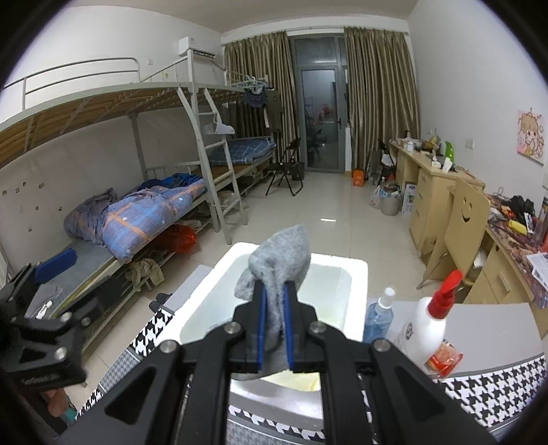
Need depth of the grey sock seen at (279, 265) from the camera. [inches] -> The camera is 5.0in from the grey sock seen at (279, 265).
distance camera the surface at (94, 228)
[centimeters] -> It's roughly 119.3cm from the lens.
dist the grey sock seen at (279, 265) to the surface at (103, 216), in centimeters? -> About 173.5cm, straight-line.
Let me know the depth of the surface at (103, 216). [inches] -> About 48.4in.
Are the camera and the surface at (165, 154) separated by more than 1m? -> yes
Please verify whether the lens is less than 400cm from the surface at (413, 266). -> yes
